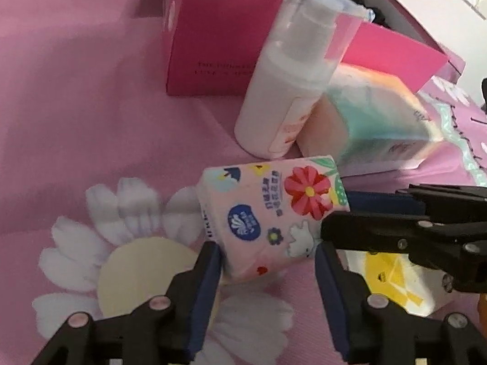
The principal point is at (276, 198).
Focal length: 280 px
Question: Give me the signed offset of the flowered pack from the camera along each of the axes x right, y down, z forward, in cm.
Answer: (-0.1, 1.5, 12.3)

